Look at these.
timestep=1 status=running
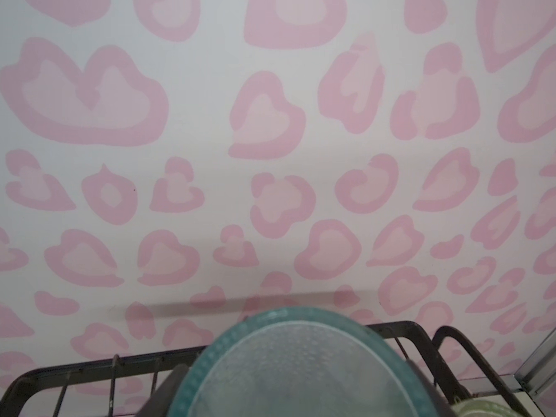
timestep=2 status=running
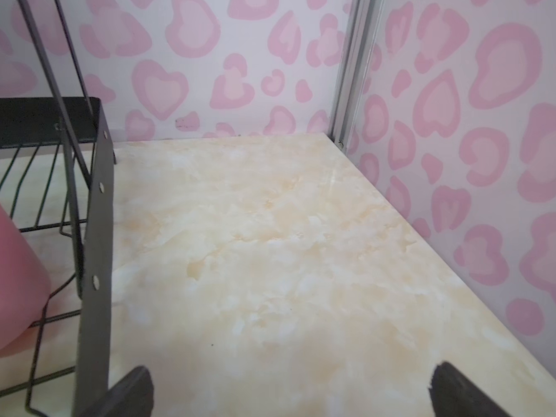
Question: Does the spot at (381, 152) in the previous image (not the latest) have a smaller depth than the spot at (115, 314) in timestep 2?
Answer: no

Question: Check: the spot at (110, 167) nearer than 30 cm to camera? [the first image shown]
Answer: yes

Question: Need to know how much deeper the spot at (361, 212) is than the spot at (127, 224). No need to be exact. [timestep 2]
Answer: 5 cm

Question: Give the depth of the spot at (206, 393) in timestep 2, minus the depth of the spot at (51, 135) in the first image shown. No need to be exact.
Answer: -4 cm

